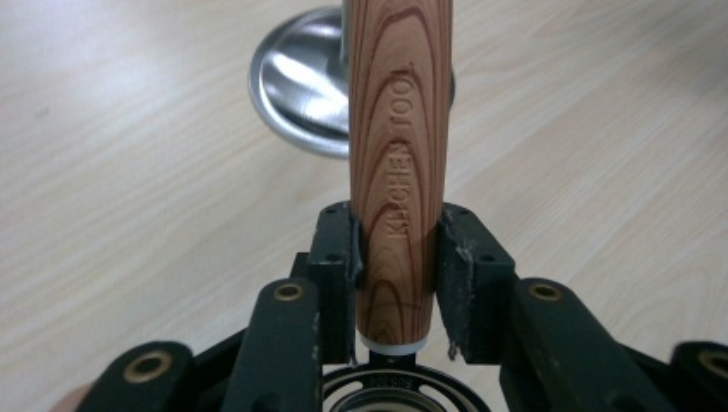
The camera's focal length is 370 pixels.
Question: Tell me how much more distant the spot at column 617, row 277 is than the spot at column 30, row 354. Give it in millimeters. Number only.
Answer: 40

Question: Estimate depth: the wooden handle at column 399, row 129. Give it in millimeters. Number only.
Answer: 87

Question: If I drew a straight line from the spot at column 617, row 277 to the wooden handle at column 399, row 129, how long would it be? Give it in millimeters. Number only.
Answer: 200

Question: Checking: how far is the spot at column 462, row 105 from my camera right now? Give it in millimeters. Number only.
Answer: 268

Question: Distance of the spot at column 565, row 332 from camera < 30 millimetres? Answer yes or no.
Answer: No.

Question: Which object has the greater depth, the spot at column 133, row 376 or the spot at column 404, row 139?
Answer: spot at column 404, row 139

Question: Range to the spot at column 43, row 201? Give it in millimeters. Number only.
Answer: 212

